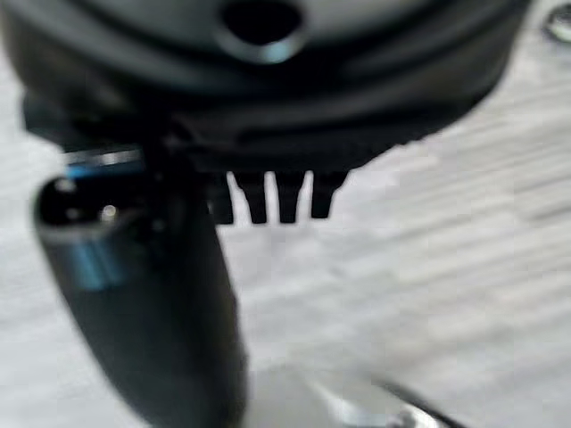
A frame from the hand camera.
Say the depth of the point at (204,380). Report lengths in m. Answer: approx. 0.097 m
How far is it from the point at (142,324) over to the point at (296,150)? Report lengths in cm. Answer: approx. 6.4 cm
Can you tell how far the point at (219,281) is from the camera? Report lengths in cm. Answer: approx. 8.8 cm
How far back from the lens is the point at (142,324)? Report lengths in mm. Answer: approx. 75 mm
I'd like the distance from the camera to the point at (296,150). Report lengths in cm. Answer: approx. 7.1 cm
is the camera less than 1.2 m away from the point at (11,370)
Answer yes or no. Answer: yes
